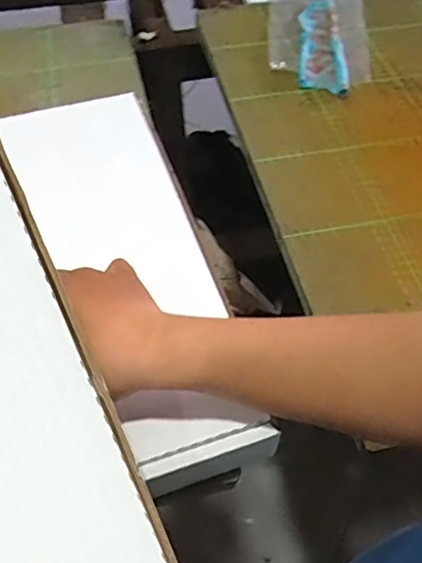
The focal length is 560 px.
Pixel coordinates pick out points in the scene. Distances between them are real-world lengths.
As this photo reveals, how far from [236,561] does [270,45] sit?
41.90 inches

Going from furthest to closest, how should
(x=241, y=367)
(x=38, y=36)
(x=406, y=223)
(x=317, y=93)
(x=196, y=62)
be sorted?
(x=196, y=62), (x=38, y=36), (x=317, y=93), (x=406, y=223), (x=241, y=367)

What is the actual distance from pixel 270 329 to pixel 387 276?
0.700ft

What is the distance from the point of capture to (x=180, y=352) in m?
0.307

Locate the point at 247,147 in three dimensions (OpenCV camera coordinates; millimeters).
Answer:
(39, -142, 589)

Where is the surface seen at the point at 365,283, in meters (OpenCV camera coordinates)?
(0.135, 0.002, 0.482)

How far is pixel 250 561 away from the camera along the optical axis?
4.060ft

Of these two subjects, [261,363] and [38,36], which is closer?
[261,363]

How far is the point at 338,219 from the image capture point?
52.7 cm

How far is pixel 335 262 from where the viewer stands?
495 millimetres

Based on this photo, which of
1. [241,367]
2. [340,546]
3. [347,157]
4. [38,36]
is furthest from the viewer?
[340,546]

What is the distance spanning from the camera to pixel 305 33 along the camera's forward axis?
27.90 inches

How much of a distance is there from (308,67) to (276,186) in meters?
0.210

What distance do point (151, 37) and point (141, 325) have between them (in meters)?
0.632

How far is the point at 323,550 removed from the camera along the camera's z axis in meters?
1.227

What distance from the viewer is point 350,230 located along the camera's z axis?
0.518 m

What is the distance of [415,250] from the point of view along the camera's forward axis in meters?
0.501

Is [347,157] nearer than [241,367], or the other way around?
[241,367]

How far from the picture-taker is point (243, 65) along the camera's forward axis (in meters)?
0.679

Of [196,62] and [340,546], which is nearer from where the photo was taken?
[196,62]

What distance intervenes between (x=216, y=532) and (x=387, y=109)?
995 mm

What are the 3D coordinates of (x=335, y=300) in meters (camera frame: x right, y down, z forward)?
(0.106, 0.017, 0.471)

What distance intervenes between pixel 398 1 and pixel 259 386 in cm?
71.8
